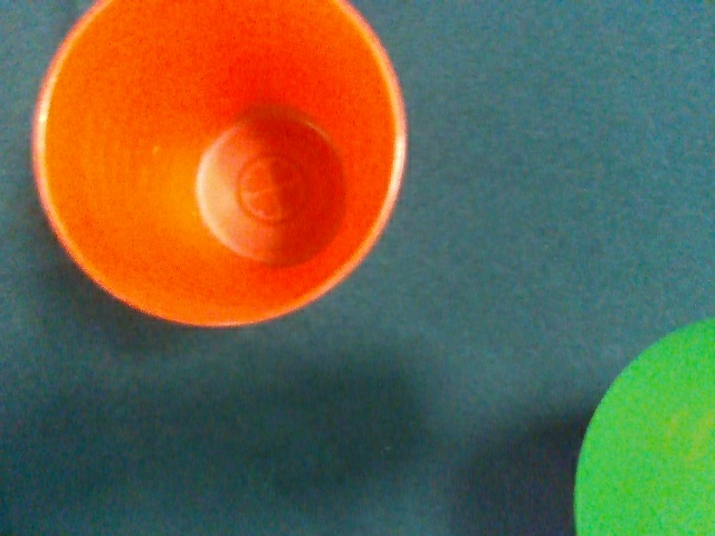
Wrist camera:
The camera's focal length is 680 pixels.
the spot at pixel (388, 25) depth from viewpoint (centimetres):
22.7
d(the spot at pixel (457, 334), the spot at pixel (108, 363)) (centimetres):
11.7
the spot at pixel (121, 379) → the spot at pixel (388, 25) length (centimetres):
14.8
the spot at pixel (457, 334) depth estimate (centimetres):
22.6
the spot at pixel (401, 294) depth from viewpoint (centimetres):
22.6
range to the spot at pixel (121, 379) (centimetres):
22.8
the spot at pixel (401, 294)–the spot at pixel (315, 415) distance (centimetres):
5.0
